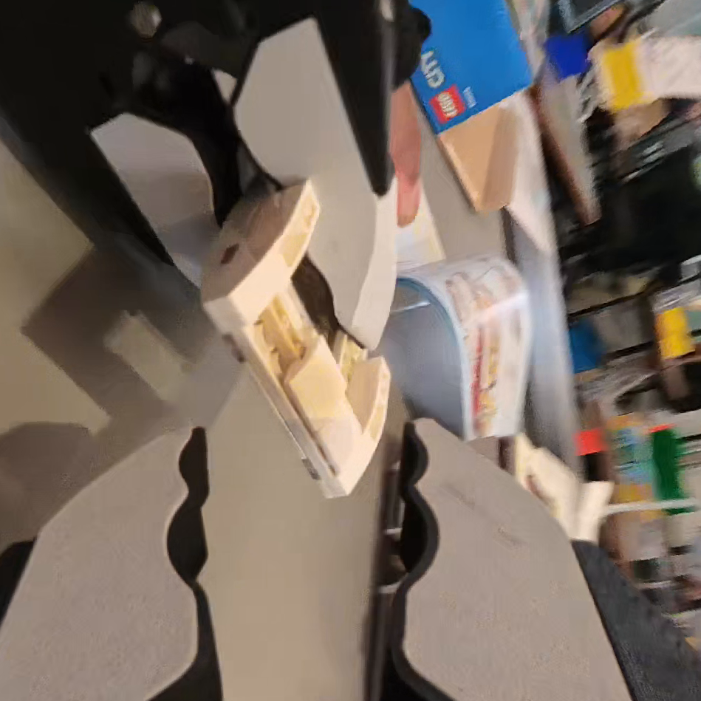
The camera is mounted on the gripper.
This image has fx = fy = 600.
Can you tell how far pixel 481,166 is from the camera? I'd say 58.8cm.
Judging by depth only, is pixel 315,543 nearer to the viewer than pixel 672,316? Yes.
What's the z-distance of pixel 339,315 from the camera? 18.1cm, roughly.
